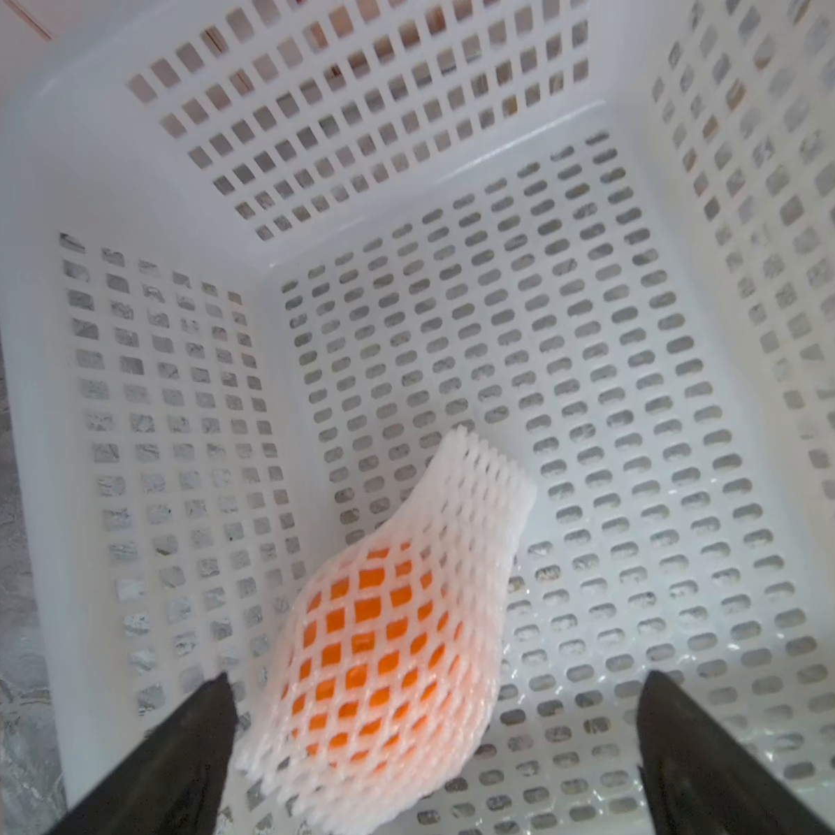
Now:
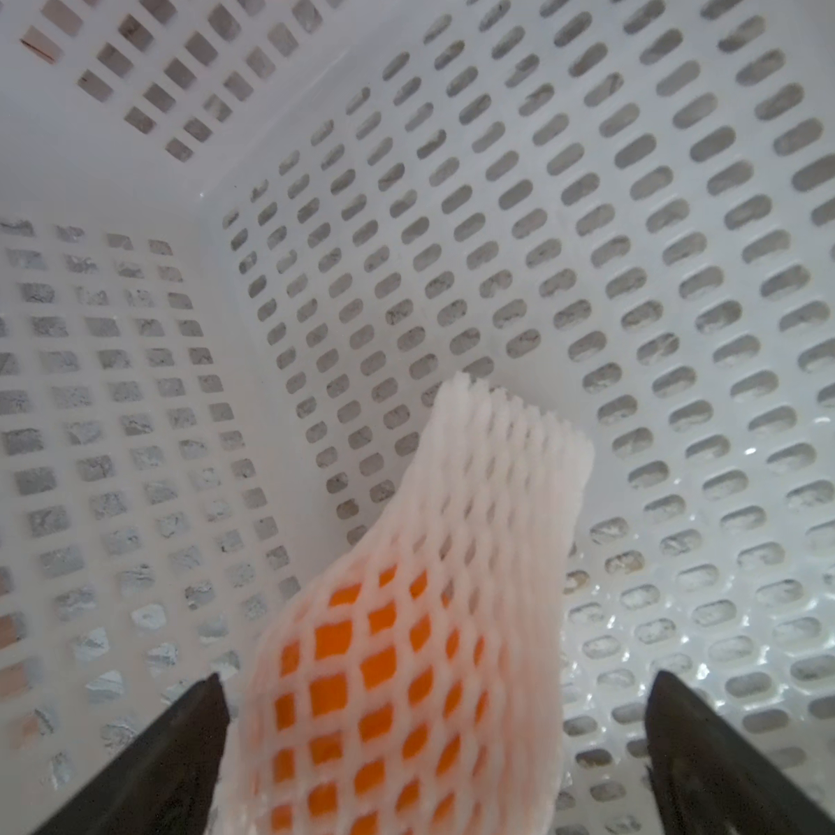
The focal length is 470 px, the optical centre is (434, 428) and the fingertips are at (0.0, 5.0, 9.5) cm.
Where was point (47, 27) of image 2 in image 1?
[208, 148]
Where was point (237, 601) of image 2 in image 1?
[264, 572]
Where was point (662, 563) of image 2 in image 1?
[572, 575]
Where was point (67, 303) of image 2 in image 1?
[175, 329]
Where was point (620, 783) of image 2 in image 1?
[529, 736]
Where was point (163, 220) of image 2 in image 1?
[241, 278]
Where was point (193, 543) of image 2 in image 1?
[239, 520]
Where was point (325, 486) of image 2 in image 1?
[333, 497]
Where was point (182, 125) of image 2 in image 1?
[272, 218]
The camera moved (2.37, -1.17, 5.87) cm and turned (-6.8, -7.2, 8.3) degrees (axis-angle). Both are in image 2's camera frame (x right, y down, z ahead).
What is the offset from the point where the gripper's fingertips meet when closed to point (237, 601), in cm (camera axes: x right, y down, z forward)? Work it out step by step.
Match in image 1: (264, 572)
Lens distortion: small
Without the rotation = (264, 572) rotated by (6.8, 7.2, -8.3) degrees = (349, 527)
Disparity in x = 349 - 237 = 112 px
Pixels from centre = 349 - 434 = -85 px
Depth = (focal length * move right - pixels from centre * move ahead) / disparity = (470 * 2.37 - (-85) * 5.87) / 112 = (1113.9 - (-498.95)) / 112 = 1612.85 / 112 = 14.4 cm
Right of the camera: about -6.0 cm
Down from the camera: about 5.0 cm
From the fingertips = (right, down, depth) - fingertips = (-6.0, 5.0, 14.4) - (0.0, 5.0, 9.5) = (-6.0, 0.0, 4.9) cm
Between the fingers? no
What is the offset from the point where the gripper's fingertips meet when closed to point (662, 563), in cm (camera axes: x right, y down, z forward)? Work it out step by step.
Match in image 1: (572, 575)
Lens distortion: small
Without the rotation = (572, 575) rotated by (6.8, 7.2, -8.3) degrees = (651, 495)
Disparity in y = 495 - 563 = -68 px
Pixels from centre = 495 - 428 = 67 px
Depth = (focal length * move down - pixels from centre * move ahead) / disparity = (470 * (-1.17) - 67 * 5.87) / (-68) = (-549.9 - 393.29) / (-68) = -943.19 / (-68) = 13.9 cm
Right of the camera: about 6.8 cm
Down from the camera: about 3.7 cm
From the fingertips = (right, down, depth) - fingertips = (6.8, 3.7, 13.9) - (0.0, 5.0, 9.5) = (6.8, -1.3, 4.4) cm
Between the fingers? no
